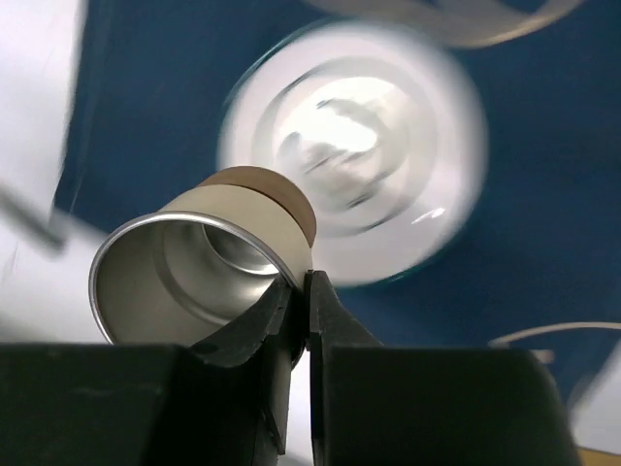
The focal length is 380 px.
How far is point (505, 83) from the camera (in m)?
0.242
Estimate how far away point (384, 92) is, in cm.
25.6
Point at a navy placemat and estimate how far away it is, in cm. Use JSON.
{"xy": [536, 259], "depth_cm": 26.4}
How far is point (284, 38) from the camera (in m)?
0.264
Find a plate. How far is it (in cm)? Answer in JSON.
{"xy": [359, 111], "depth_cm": 26.3}
